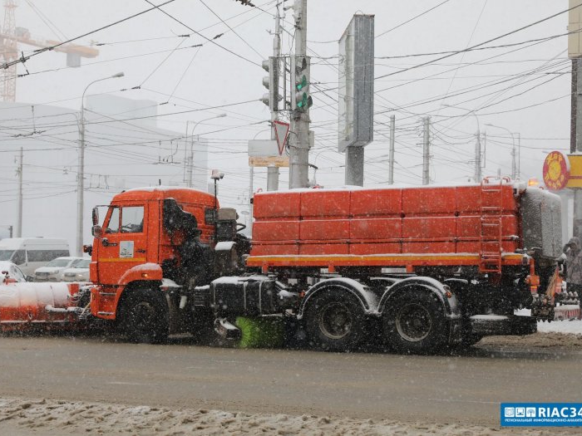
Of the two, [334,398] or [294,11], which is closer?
[334,398]

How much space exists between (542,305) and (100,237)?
790 cm

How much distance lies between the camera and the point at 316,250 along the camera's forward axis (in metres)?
13.4

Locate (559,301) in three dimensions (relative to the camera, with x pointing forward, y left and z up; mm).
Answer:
(12505, -4098, -1271)

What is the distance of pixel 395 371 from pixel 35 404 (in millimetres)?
4675

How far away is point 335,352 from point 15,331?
670cm

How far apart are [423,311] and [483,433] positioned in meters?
5.87

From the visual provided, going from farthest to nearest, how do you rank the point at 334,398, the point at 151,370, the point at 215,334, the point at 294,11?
the point at 294,11 > the point at 215,334 > the point at 151,370 > the point at 334,398

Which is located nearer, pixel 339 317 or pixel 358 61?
pixel 339 317

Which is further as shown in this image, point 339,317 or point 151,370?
point 339,317

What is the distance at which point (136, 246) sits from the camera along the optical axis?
14.8 metres

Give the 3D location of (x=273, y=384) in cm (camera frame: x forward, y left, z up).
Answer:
(958, 20, -195)

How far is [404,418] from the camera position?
7.44 metres

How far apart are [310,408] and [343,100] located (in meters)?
16.9

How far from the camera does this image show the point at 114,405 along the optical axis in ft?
25.9

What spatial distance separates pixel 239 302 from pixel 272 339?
3.20 feet

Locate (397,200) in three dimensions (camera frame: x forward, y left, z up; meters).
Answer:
(12.83, -1.68, 0.27)

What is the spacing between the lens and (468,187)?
12.4 meters

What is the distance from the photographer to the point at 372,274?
1319cm

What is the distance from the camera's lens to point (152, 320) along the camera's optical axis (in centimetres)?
1443

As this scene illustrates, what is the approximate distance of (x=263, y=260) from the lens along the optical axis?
13.8 m

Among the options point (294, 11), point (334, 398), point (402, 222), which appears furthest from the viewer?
point (294, 11)

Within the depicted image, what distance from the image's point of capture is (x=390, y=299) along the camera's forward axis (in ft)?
41.4
